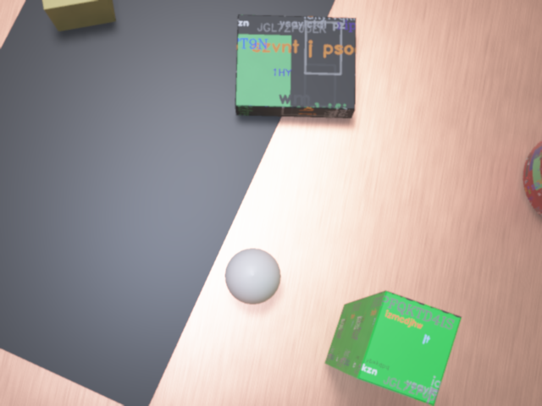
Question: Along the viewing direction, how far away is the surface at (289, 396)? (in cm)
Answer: approximately 59.7 centimetres

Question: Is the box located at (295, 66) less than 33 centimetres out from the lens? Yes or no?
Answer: no

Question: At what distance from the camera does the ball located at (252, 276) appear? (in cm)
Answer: approximately 57.0 centimetres

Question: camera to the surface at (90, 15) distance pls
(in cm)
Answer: approximately 61.5 centimetres

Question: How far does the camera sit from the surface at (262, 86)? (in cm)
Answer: approximately 60.1 centimetres

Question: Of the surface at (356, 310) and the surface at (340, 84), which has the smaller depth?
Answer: the surface at (356, 310)

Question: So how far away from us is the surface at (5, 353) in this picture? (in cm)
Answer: approximately 59.9 centimetres

